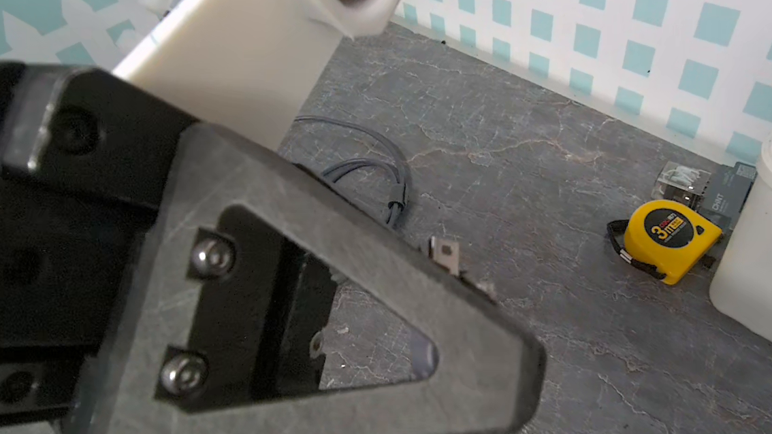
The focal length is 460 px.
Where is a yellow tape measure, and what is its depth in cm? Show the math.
Pixel: (668, 232)
Endpoints: (632, 265), (687, 206)
Span in the image = √((687 − 632)² + (265 − 206)²) = 81 px
True span ≈ 6.2 cm
Distance = focal length × true span ÷ span in the image = 460 × 6.2 ÷ 81 = 35.2 cm
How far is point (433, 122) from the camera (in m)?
0.509
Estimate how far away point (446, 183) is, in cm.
44.7
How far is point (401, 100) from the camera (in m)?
0.543
